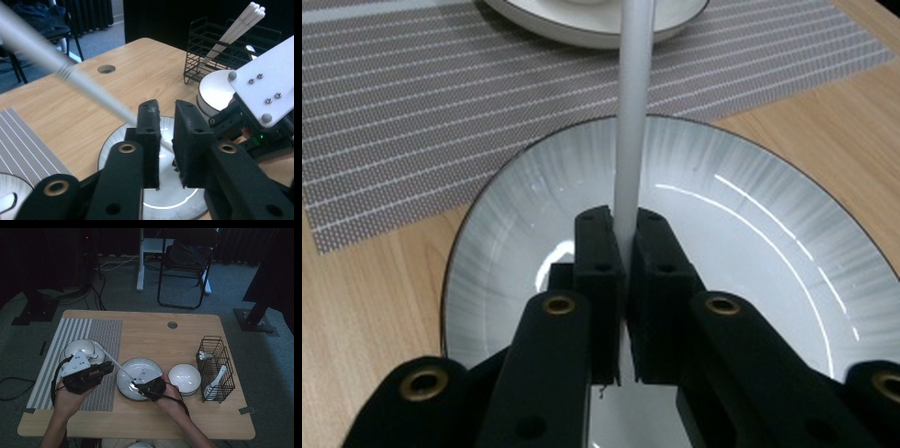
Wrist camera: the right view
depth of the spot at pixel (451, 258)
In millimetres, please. It's roughly 131 mm from the lens.
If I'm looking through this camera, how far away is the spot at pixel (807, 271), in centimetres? Roughly 19.0 cm.
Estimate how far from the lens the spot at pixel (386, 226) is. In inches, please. Close to 6.8 in.
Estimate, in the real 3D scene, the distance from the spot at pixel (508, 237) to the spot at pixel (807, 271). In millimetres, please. It comes to 135 mm.
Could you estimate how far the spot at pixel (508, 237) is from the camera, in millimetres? Depth: 157 mm.
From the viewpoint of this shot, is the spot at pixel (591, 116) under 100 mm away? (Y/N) N
